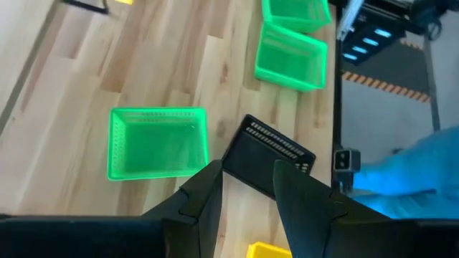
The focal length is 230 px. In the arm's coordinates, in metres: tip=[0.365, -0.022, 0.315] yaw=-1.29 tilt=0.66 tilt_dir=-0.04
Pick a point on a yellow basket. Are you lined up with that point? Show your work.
Yellow basket: pixel (263, 247)
Going straight down, the gripper lands at: (193, 190)
Error right in the image: about 0.122 m
Error up in the image: about -0.097 m
Image right, in the arm's axes = (cos(yaw), sin(yaw)) = (cos(-1.29), sin(-1.29)) = (0.277, -0.961)
Image up, in the arm's axes = (-sin(yaw), cos(yaw)) = (0.961, 0.277)
Move = error right * image right + error up * image up = 0.122 * (0.277, -0.961) + (-0.097) * (0.961, 0.277) = (-0.059, -0.144) m
Target = tip + move = (0.365, -0.022) + (-0.059, -0.144) = (0.306, -0.166) m
Distance to move = sqrt((-0.059)^2 + (-0.144)^2) = 0.156 m
Lined up (within 0.02 m)? 0.156 >= 0.02, so no
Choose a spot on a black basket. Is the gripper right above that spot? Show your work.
Black basket: pixel (260, 146)
Going straight down, the gripper lands at: (193, 190)
Error right in the image: about 0.129 m
Error up in the image: about 0.087 m
Image right, in the arm's axes = (cos(yaw), sin(yaw)) = (cos(-1.29), sin(-1.29)) = (0.277, -0.961)
Image up, in the arm's axes = (-sin(yaw), cos(yaw)) = (0.961, 0.277)
Move = error right * image right + error up * image up = 0.129 * (0.277, -0.961) + 0.087 * (0.961, 0.277) = (0.119, -0.100) m
Target = tip + move = (0.365, -0.022) + (0.119, -0.100) = (0.484, -0.122) m
Distance to move = sqrt(0.119^2 + (-0.100)^2) = 0.155 m
Lined up (within 0.02 m)? 0.155 >= 0.02, so no
